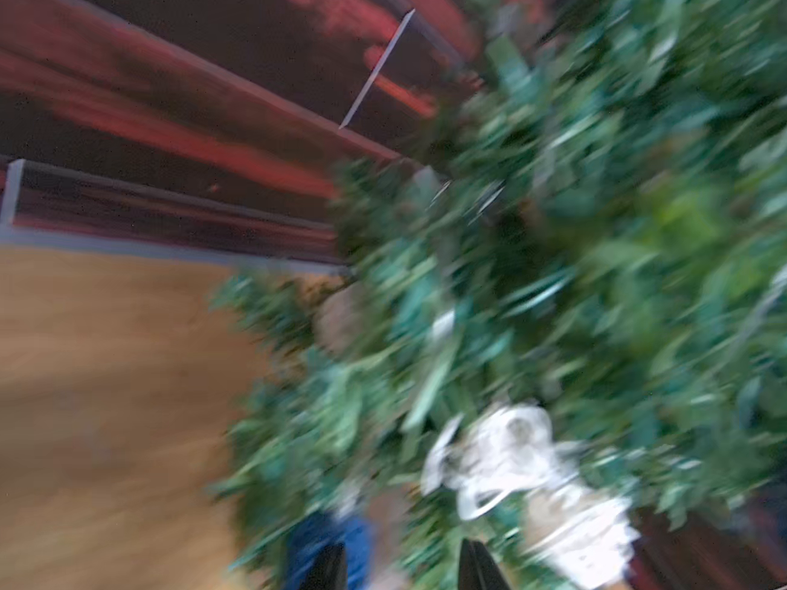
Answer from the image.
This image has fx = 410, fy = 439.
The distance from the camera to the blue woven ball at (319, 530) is 11.8 cm.
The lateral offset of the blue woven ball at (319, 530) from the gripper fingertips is 2.2 cm left.
